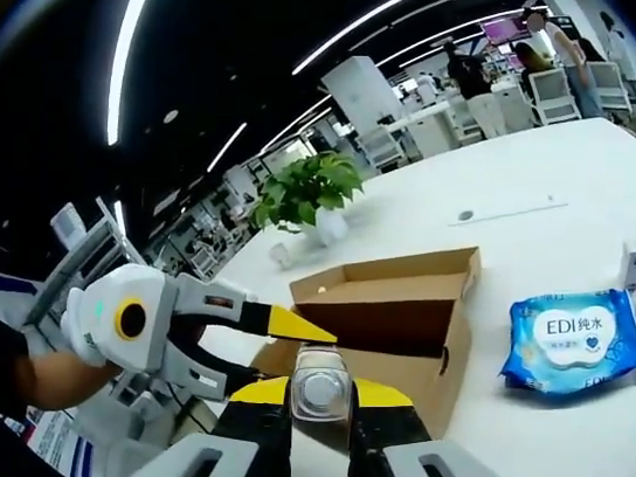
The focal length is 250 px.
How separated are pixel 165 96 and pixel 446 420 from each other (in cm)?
389.1

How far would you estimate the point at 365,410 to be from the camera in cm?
7.0

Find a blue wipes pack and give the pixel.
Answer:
[573,338]

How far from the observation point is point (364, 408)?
0.234ft

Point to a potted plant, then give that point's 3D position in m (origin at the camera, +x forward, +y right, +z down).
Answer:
(311, 192), at (0.733, -0.019, -0.138)

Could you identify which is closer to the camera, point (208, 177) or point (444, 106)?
point (444, 106)

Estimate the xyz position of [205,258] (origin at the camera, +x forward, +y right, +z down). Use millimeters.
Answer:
(4886, -2398, 395)

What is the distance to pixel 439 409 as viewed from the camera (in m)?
0.164

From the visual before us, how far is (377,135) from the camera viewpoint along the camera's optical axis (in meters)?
3.130

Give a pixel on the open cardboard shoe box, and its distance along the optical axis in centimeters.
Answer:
(394, 315), 29.5 centimeters

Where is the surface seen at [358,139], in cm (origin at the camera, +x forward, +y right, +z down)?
(330.6, 56.4, -141.5)

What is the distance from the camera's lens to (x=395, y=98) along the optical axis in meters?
4.861

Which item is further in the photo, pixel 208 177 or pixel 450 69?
pixel 208 177

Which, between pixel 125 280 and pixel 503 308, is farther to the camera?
pixel 503 308

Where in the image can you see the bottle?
[318, 377]

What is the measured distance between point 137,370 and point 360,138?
11.702 feet

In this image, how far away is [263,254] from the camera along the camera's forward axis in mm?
1288

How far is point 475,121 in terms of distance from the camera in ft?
7.155

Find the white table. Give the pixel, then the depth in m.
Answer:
(485, 244), 0.379 m

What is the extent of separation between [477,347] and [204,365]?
30.2 cm

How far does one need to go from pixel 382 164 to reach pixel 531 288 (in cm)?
326.9

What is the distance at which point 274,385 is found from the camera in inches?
3.46
